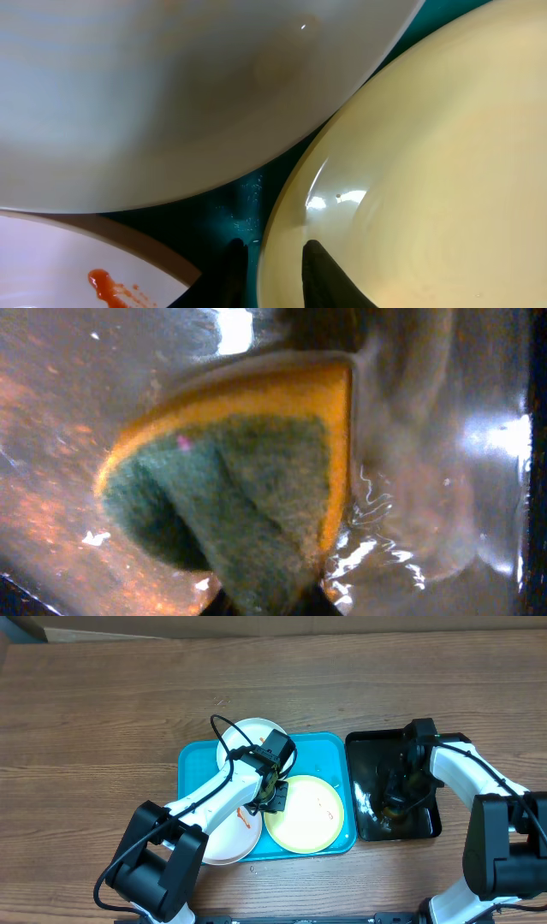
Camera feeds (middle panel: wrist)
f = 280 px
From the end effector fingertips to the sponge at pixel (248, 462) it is 4.9cm.
